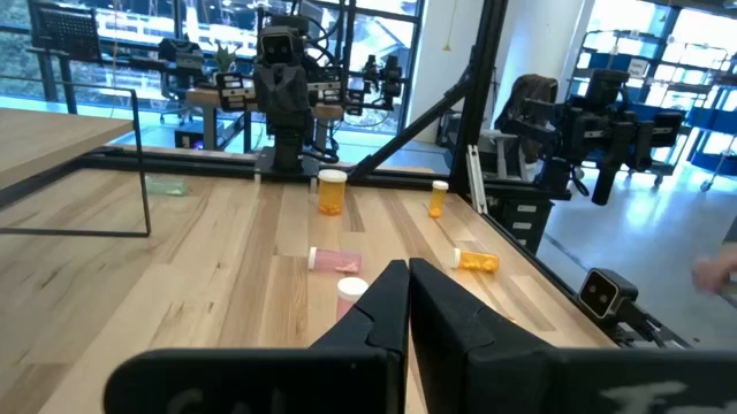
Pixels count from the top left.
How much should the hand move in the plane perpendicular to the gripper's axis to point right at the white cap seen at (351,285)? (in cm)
2.9 cm left; 11.6 cm down
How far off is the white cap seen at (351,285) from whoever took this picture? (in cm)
32.2 cm
